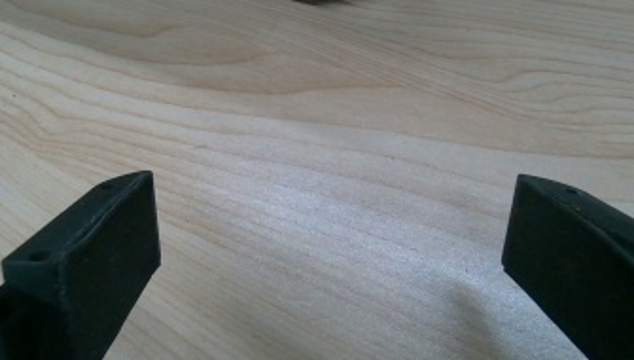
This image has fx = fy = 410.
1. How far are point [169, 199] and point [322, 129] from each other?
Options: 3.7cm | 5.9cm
5.9cm
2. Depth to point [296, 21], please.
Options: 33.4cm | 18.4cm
18.4cm
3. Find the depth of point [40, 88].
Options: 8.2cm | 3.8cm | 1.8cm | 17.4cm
17.4cm
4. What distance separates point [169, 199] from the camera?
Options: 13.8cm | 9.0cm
13.8cm
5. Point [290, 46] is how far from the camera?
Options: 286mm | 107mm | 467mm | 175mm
175mm
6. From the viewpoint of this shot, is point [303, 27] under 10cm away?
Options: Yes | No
No
